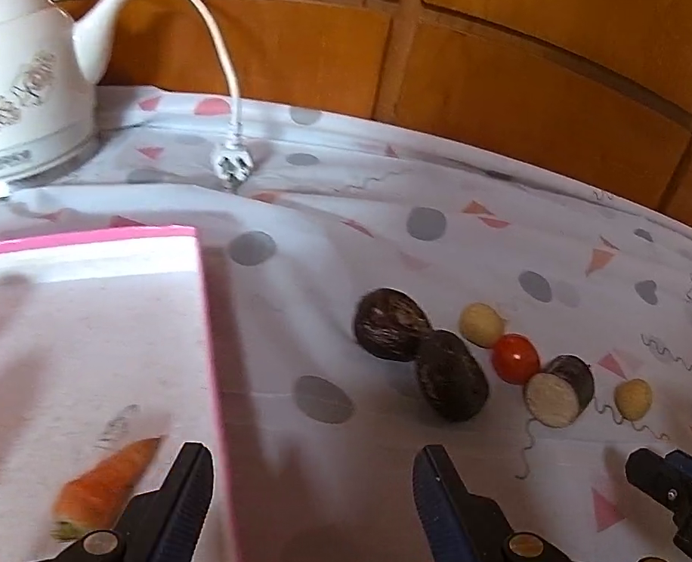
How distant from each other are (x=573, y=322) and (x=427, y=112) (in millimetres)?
265

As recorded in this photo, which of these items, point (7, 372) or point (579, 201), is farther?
point (579, 201)

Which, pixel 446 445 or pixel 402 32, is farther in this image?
pixel 402 32

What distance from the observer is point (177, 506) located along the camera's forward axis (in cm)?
8.3

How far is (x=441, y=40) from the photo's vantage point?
417 millimetres

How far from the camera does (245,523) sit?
16.0 centimetres

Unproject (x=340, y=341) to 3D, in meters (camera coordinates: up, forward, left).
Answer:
(-0.032, 0.249, 0.003)

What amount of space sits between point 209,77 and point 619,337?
0.455 m

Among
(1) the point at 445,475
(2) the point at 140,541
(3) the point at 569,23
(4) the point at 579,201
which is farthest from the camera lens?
(4) the point at 579,201

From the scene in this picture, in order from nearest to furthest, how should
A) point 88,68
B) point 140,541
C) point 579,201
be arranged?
point 140,541 < point 88,68 < point 579,201

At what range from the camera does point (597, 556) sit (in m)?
0.176

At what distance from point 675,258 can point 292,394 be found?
1.606 ft

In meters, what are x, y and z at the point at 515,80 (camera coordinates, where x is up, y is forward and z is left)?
(0.214, 0.436, -0.180)

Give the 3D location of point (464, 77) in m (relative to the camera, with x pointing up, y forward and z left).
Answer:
(0.213, 0.439, -0.125)

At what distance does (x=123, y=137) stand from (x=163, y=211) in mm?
163

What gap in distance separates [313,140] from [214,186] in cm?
13.2

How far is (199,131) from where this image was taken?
16.69 inches

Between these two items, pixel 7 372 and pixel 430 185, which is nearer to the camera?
pixel 7 372

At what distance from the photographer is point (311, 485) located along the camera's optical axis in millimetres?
180

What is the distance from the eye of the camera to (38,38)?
269 millimetres

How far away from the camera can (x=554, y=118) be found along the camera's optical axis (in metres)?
0.456

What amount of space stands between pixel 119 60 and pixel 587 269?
503 millimetres

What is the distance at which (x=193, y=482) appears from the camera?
0.094 m
